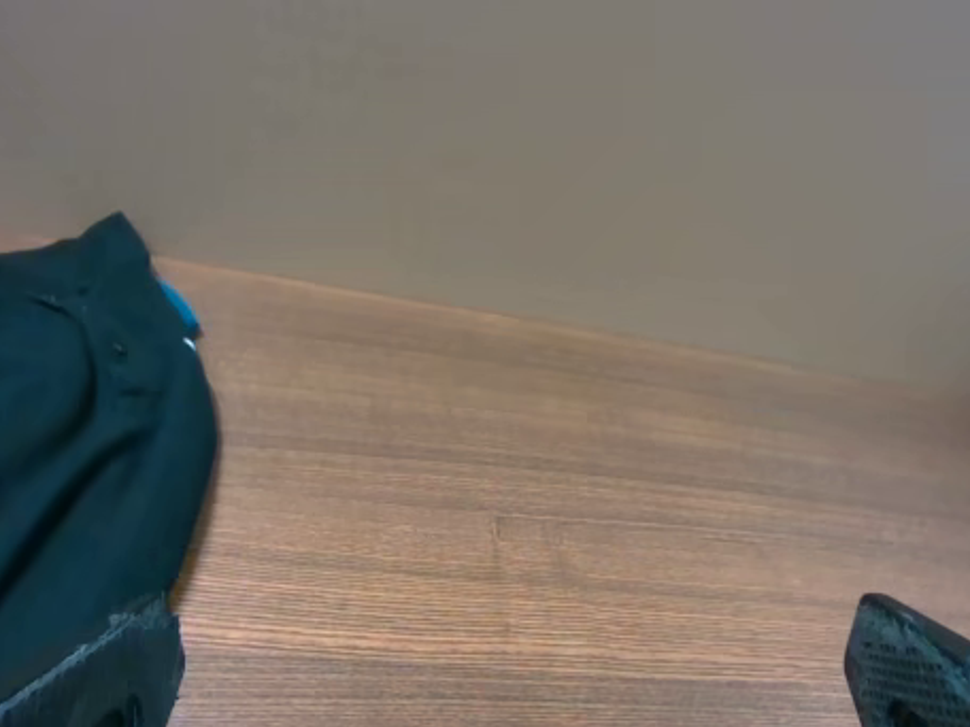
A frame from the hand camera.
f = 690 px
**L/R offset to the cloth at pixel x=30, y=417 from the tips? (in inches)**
left: 9.1

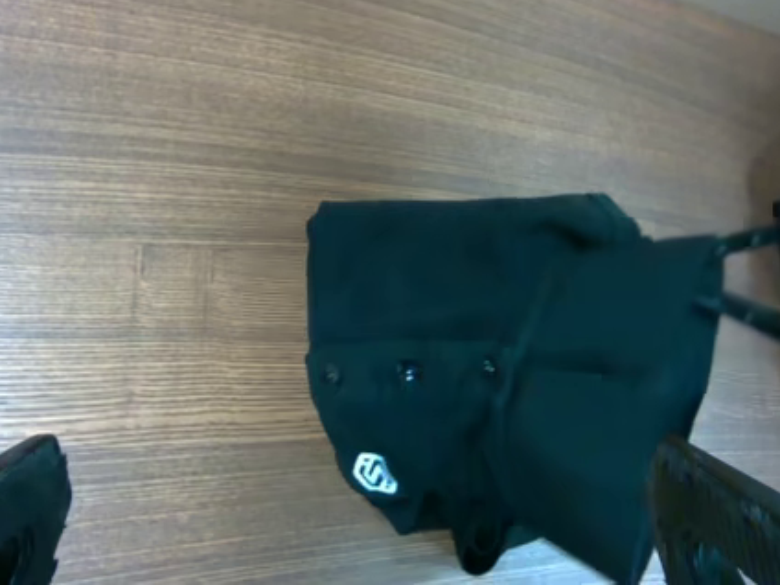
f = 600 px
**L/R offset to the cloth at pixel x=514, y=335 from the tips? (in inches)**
right: 3.3

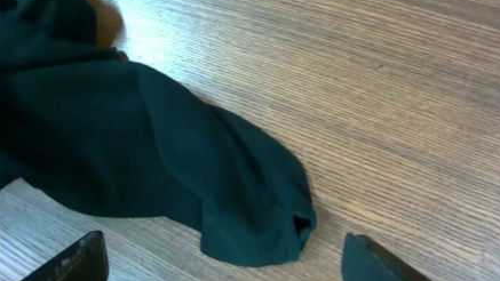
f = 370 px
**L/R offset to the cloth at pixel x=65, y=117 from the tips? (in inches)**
left: 5.0

